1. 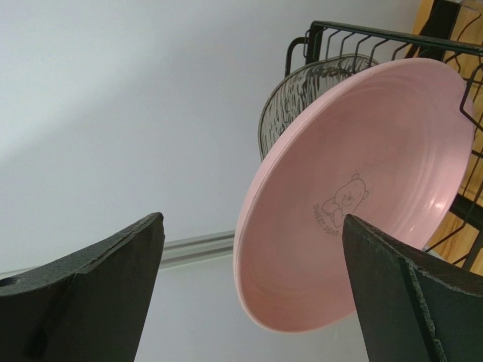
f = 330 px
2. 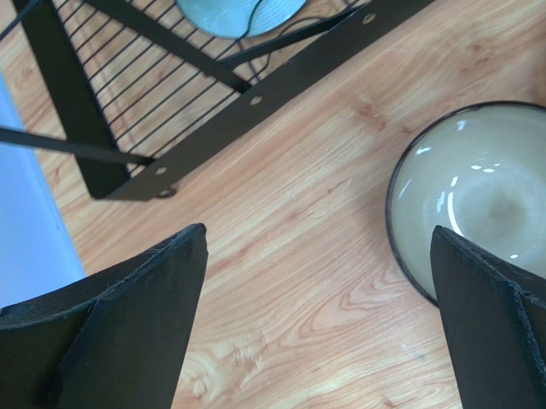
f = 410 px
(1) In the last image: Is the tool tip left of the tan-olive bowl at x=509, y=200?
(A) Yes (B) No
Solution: A
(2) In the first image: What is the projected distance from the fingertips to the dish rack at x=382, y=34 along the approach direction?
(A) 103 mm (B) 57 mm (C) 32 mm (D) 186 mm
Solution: D
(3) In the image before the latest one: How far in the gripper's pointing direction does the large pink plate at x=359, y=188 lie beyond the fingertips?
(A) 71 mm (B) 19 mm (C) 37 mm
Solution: A
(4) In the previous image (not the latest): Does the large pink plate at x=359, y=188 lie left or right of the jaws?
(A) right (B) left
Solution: A
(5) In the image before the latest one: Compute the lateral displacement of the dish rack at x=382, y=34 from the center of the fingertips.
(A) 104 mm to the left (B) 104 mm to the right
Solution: B
